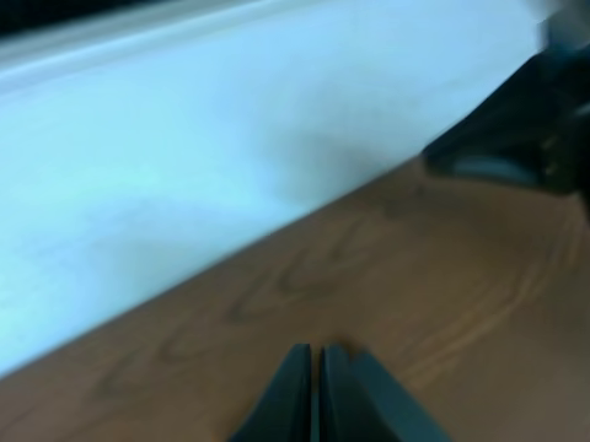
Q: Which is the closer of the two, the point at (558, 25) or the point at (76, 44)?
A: The point at (558, 25)
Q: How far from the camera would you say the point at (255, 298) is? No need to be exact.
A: 25in
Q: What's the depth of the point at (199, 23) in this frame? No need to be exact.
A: 18in
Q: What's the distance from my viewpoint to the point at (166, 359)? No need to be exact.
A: 23in
